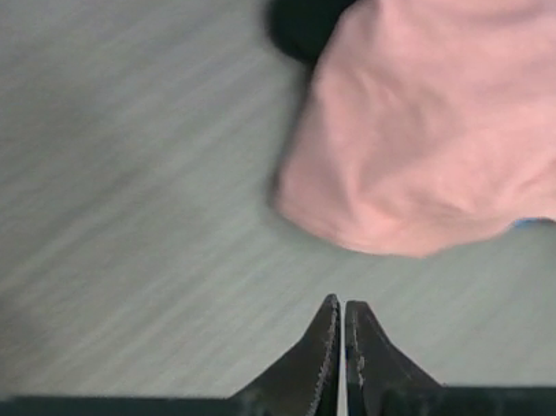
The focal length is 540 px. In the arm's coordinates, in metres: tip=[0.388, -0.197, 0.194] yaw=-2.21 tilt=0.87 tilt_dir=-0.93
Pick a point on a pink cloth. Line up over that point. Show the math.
Pink cloth: pixel (518, 71)
Spot straight below the gripper: (252, 254)
Offset right in the image ~ 0.126 m
Offset up in the image ~ 0.097 m
Image right, in the arm's axes = (cos(yaw), sin(yaw)) = (cos(-2.21), sin(-2.21)) = (-0.597, -0.803)
Image up, in the arm's axes = (-sin(yaw), cos(yaw)) = (0.803, -0.597)
Move = offset right * image right + offset up * image up = 0.126 * (-0.597, -0.803) + 0.097 * (0.803, -0.597) = (0.003, -0.159) m
Goal = tip + move = (0.388, -0.197) + (0.003, -0.159) = (0.391, -0.356) m
Length of the move = sqrt(0.003**2 + (-0.159)**2) = 0.159 m
Lined up to begin with (within 0.02 m)? 0.159 >= 0.02, so no
